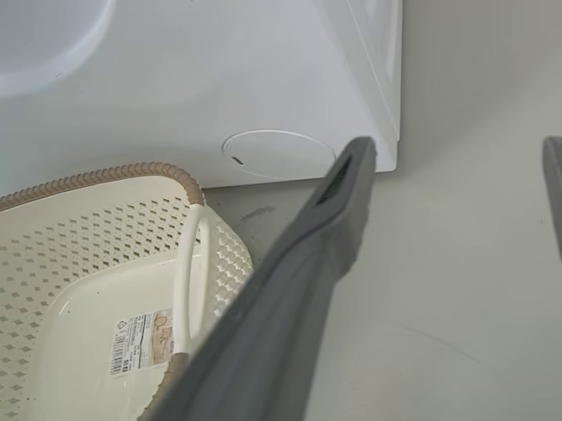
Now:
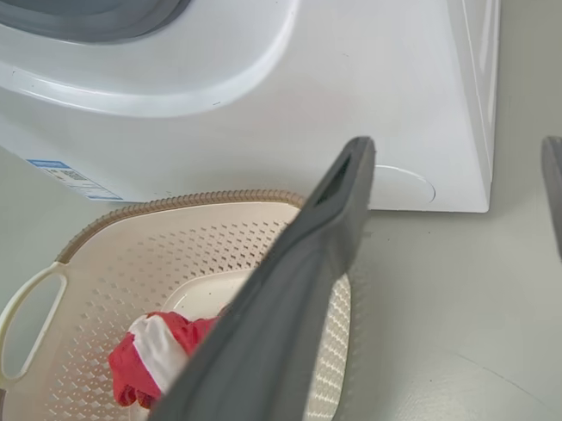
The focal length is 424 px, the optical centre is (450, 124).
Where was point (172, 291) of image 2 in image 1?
[54, 297]
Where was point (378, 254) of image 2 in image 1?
[284, 229]
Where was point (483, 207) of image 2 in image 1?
[389, 166]
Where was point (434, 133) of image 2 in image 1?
[314, 86]
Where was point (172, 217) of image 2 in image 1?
[33, 213]
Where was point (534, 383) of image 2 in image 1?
[451, 333]
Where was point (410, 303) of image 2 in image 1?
hidden
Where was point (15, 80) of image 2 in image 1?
out of view
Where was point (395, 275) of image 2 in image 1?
hidden
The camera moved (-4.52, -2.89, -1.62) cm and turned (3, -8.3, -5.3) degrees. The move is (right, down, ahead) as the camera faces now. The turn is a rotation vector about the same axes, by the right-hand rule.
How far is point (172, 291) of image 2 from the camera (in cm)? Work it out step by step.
In image 1: (54, 297)
Lens distortion: too large to triangulate
Estimated depth ~ 53.8 cm
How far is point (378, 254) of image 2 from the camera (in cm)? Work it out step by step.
In image 1: (284, 229)
Lens distortion: small
With the camera's turn undone = (284, 229) rotated by (-3, 8.3, 5.3) degrees = (340, 235)
Parallax in x = 340 - 378 = -38 px
Pixels from centre = 340 - 450 = -110 px
Depth = (focal length * move right - pixels from centre * move ahead) / parallax = (424 * (-4.52) - (-110) * (-1.62)) / (-38) = (-1916.48 - 178.2) / (-38) = -2094.68 / (-38) = 55.1 cm
